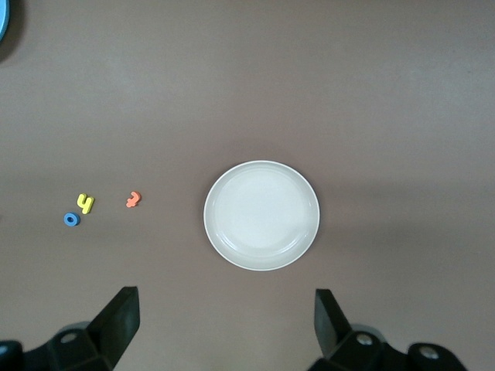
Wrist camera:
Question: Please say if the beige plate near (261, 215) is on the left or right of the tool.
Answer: Right, no doubt.

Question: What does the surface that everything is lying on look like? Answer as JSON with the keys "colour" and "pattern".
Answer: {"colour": "greyish beige", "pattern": "plain"}

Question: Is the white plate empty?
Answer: Yes, it's empty

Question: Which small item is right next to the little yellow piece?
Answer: A blue ring-shaped piece

